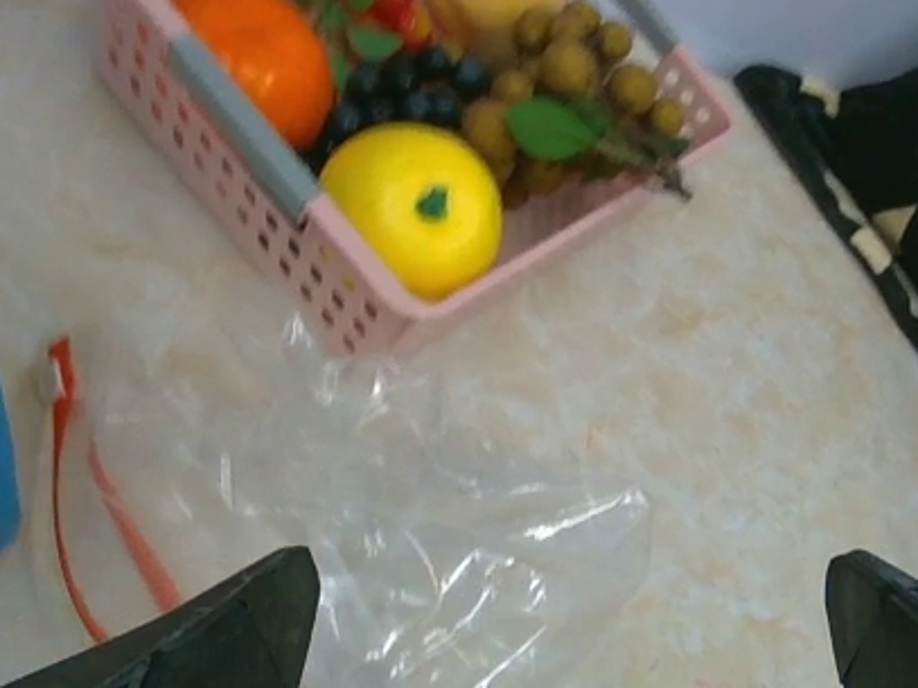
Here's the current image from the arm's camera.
Q: Project the fingertip-to-orange fruit @ (267, 43) vector onto the approach axis: how long is it? I need it in metres.
A: 0.300
Q: Project the fingertip-to-yellow fruit @ (411, 186) vector onto the approach axis: how long is it? I need it in metres.
A: 0.224
Q: Project the fingertip-to-pink plastic basket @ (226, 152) vector onto the approach axis: how long is it? I need it in metres.
A: 0.249
Q: Quick one: is the pink plastic basket leftward of the tool tip?
A: yes
Q: Which way is the orange fruit @ (267, 43) from the fingertips, left or right, and how far? I need it in metres.
A: left 0.134
